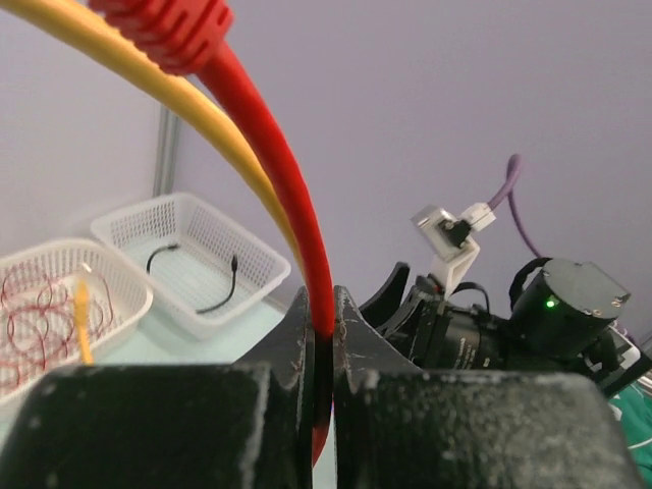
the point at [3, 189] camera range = 61.9 cm
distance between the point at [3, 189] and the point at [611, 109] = 92.7 cm
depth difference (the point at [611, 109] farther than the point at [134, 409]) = 53.5 cm
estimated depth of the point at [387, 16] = 62.1 cm
